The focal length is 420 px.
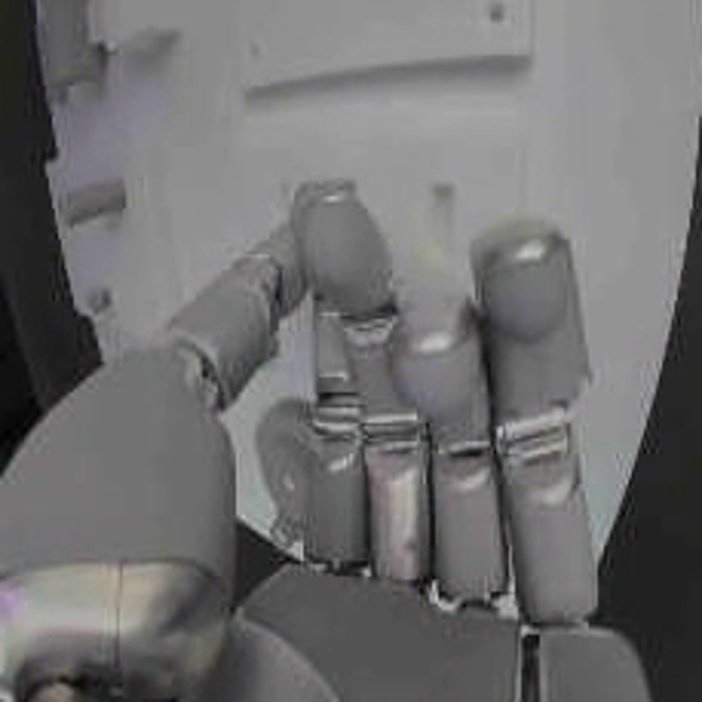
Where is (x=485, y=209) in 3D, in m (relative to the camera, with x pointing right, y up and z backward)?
(0.042, 0.035, -0.125)

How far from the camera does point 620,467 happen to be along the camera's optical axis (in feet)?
0.442

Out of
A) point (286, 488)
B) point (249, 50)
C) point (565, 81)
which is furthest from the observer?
point (286, 488)

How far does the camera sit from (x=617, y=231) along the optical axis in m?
0.112

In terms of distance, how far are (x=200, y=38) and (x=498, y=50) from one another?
0.424 ft

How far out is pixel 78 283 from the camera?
0.910ft

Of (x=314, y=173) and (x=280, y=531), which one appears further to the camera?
(x=280, y=531)

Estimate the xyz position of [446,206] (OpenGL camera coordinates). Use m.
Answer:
(0.031, 0.037, -0.131)

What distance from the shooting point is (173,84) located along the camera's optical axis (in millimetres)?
177

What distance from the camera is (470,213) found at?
0.418ft

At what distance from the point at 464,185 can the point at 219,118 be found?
113mm

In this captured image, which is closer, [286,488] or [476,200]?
[476,200]

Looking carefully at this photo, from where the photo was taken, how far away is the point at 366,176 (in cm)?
13.9

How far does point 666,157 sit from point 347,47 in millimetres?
104

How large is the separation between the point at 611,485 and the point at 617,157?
92mm

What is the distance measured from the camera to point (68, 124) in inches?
9.28

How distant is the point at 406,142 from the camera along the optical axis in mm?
129

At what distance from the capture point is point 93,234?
240 millimetres

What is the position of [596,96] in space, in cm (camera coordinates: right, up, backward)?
(7.3, 5.8, -10.3)

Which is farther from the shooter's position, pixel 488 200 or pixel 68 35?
pixel 68 35

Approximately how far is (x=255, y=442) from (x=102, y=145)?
179 millimetres

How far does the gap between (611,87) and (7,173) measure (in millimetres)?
534

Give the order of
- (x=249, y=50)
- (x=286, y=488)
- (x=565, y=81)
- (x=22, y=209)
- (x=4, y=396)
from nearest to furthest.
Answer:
(x=565, y=81) < (x=249, y=50) < (x=286, y=488) < (x=22, y=209) < (x=4, y=396)
